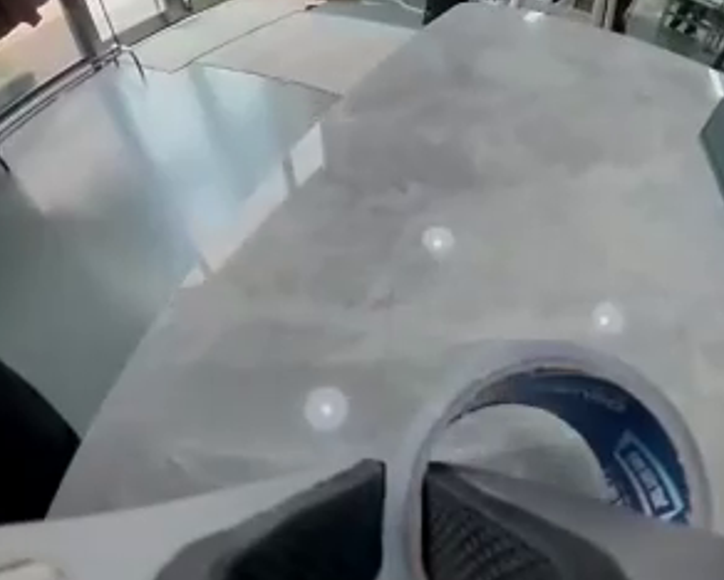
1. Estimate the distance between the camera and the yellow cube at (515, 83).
Yellow cube not visible.
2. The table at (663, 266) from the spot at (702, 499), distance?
0.212 m.
